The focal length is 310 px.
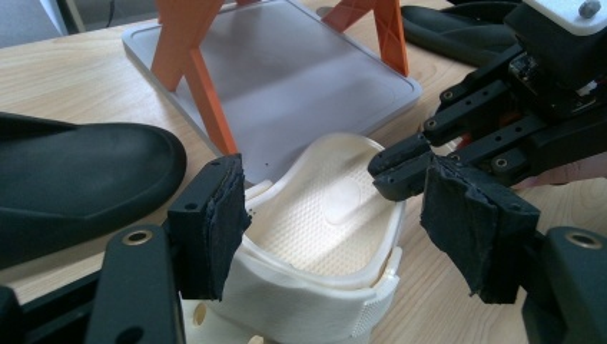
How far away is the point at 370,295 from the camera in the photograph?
0.121 m

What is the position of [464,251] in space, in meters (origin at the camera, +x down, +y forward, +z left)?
(0.021, 0.083, -0.043)

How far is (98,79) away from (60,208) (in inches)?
6.50

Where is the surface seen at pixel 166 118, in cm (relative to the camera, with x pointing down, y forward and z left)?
(-4.9, 28.4, 12.5)

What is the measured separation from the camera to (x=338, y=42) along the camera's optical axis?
0.396 meters

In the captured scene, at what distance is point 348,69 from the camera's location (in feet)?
1.186

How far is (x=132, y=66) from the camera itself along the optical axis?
0.319 metres

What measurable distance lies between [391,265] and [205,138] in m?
0.193

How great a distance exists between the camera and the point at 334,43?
1.290 ft

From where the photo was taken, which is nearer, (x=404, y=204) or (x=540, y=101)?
(x=540, y=101)

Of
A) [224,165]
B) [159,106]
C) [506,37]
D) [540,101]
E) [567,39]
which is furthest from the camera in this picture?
[506,37]

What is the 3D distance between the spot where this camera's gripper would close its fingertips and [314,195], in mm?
104

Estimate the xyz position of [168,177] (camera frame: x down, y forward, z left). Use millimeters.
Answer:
(3, 219, 96)

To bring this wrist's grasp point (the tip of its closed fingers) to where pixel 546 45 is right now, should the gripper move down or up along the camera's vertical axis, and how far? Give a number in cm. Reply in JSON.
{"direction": "up", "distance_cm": 6.2}

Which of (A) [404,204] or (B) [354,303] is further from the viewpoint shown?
(A) [404,204]

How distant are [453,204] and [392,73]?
31.4 centimetres

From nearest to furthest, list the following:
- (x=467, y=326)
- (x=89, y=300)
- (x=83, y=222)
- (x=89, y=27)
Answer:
1. (x=89, y=300)
2. (x=83, y=222)
3. (x=467, y=326)
4. (x=89, y=27)

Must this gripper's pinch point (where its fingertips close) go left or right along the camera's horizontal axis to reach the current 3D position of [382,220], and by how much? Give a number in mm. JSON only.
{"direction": "right", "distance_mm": 42}

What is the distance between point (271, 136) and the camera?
0.281 metres

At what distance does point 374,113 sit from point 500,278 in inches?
10.30

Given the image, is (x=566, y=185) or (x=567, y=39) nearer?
(x=567, y=39)

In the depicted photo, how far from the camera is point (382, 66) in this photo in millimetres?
376

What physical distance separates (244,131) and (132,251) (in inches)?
8.78

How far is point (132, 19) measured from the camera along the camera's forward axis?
1.505 m

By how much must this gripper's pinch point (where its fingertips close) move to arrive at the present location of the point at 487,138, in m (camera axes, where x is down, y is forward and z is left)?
(-0.020, 0.054, -0.089)

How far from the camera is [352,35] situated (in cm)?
43.5

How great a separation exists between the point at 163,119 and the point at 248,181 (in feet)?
0.347
